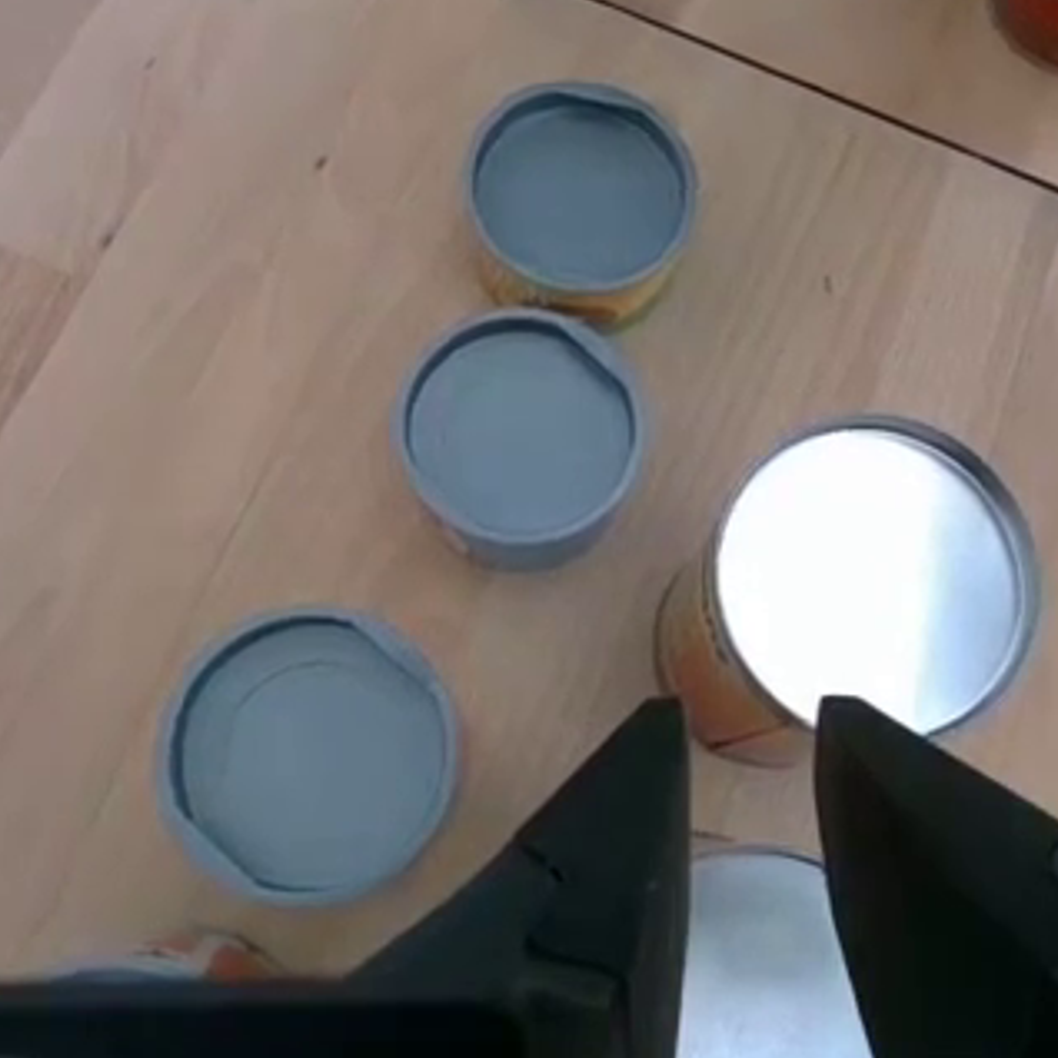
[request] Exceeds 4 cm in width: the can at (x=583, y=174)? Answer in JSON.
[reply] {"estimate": true}
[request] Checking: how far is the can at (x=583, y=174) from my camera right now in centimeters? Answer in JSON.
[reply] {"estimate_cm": 30.2}
